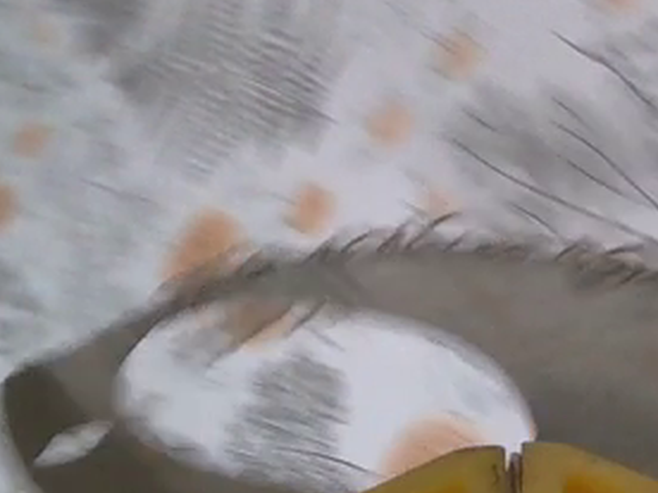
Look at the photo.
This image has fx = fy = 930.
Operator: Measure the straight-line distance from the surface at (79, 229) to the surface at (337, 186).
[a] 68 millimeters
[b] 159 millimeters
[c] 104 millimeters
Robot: b
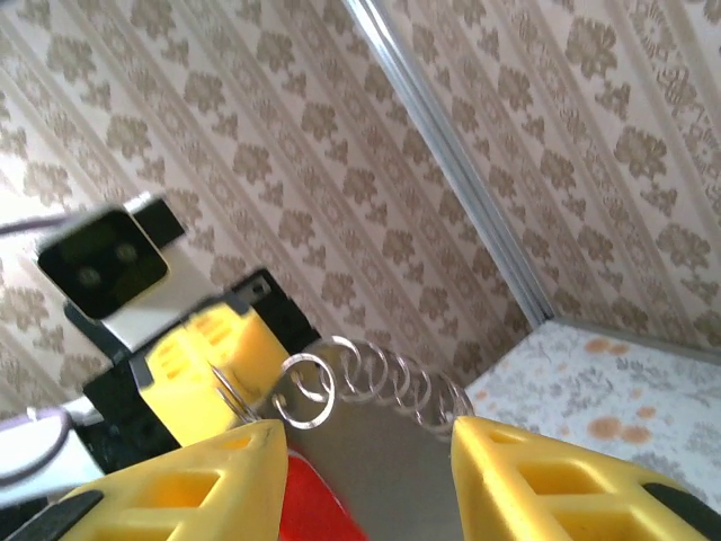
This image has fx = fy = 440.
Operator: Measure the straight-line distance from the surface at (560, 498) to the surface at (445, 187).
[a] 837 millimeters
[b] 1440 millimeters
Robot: a
